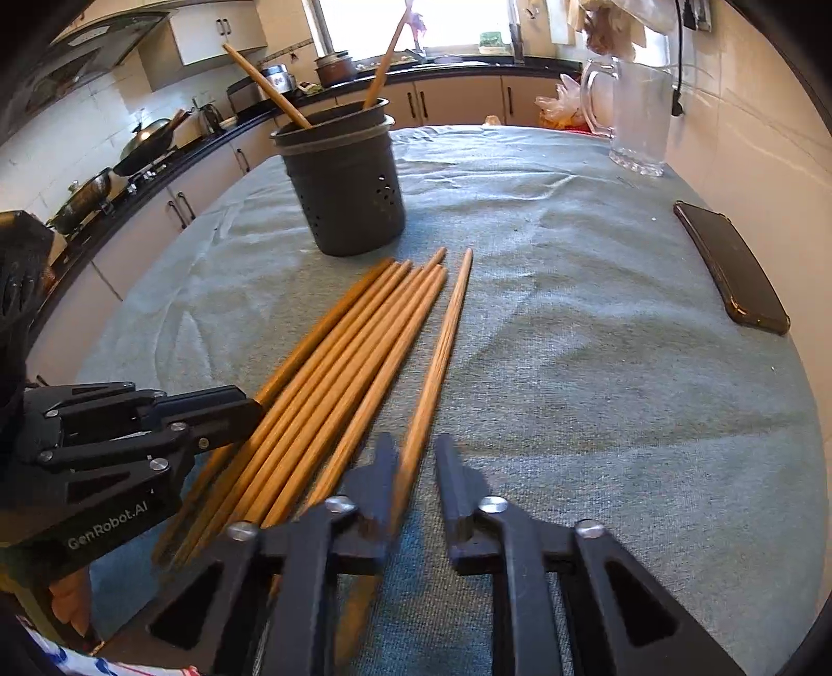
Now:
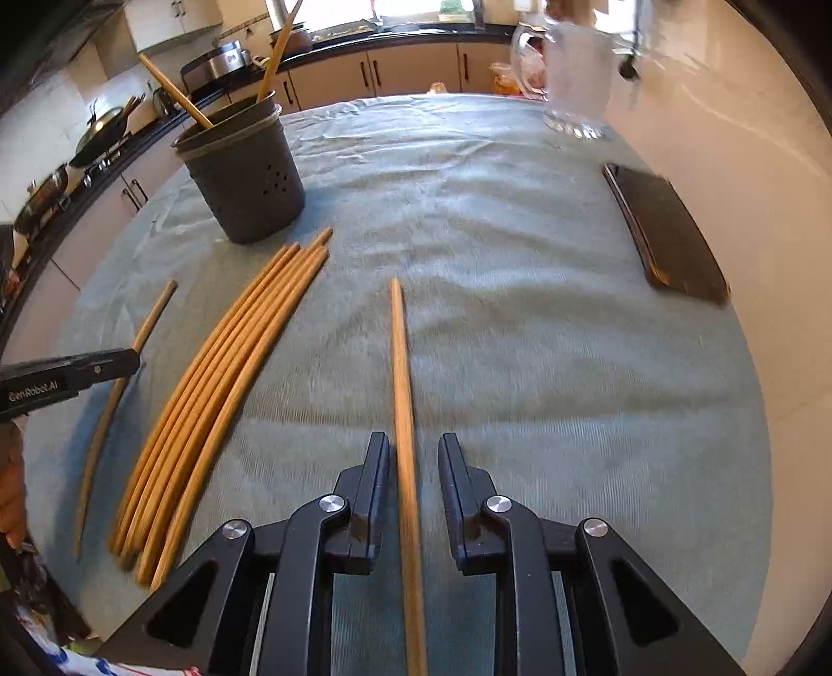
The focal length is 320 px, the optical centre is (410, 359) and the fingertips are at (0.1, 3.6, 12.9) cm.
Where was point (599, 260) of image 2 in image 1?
[693, 296]
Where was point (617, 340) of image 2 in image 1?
[718, 370]
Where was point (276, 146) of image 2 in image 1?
[384, 157]
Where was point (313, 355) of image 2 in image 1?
[452, 379]
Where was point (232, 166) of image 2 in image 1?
[338, 171]
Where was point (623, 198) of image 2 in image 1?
[699, 237]
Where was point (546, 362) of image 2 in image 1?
[672, 389]
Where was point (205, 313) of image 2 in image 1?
[297, 325]
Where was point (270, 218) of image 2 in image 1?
[373, 232]
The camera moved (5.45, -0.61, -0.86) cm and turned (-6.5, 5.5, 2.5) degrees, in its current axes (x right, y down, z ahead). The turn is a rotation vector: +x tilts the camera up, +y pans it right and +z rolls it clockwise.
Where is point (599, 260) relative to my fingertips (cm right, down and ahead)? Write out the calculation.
Same point in image 1: (693, 296)
Lens distortion: too large to triangulate
Depth ~ 17.0 cm
Right of the camera ~ 12.0 cm
Down from the camera ~ -6.2 cm
Offset = (right, down, depth) - fingertips = (12.0, -6.2, 17.0) - (0.1, 3.6, 12.9) = (11.9, -9.8, 4.1) cm
If I closed now, would that point be between the fingertips? no
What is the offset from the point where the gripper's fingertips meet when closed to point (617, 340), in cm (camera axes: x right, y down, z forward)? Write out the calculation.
Same point in image 1: (718, 370)
Lens distortion: too large to triangulate
Depth ~ 14.2 cm
Right of the camera ~ 10.9 cm
Down from the camera ~ -1.0 cm
Offset = (right, down, depth) - fingertips = (10.9, -1.0, 14.2) - (0.1, 3.6, 12.9) = (10.8, -4.6, 1.3) cm
If I closed now, would that point be between the fingertips? no
